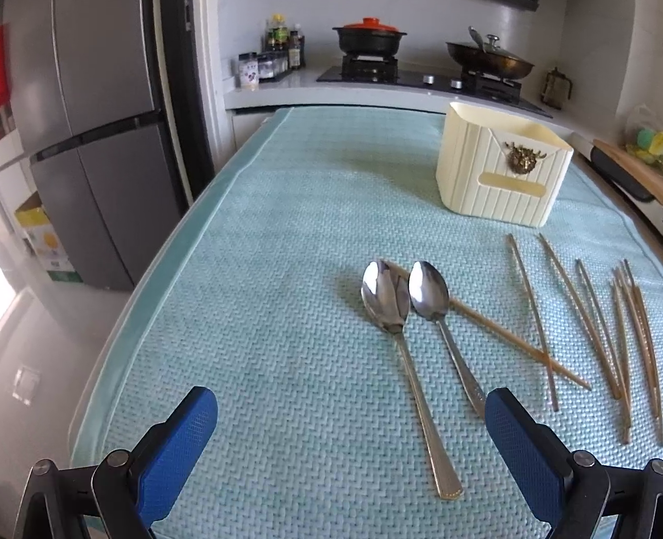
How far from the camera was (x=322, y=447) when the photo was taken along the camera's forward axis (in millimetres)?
188

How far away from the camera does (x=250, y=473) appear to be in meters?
0.173

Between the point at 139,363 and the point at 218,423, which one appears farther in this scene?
the point at 139,363

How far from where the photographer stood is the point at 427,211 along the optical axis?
40.0cm

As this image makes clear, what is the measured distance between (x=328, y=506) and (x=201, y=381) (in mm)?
134

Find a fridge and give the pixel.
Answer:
[90,129]

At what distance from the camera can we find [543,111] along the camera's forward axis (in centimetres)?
81.6

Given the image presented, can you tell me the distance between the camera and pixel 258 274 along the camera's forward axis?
31.7 centimetres

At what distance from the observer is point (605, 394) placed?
0.194 m

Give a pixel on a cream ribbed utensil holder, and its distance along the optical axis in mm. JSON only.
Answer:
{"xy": [502, 175], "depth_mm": 344}

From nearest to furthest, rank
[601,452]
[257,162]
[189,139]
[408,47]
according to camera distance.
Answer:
[601,452] < [257,162] < [189,139] < [408,47]

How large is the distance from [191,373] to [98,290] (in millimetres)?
1591

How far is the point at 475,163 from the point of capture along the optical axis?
13.53 inches

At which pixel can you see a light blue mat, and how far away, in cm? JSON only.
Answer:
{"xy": [275, 319], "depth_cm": 27.2}

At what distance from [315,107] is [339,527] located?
866 millimetres

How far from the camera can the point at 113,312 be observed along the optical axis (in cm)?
125.7

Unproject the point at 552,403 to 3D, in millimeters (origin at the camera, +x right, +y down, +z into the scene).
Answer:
(178, 105, 194)

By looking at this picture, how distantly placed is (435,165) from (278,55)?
2.501 feet

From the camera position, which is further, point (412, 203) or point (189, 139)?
point (189, 139)

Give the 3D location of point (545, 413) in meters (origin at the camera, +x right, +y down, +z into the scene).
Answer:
(0.168, 0.110, 0.190)
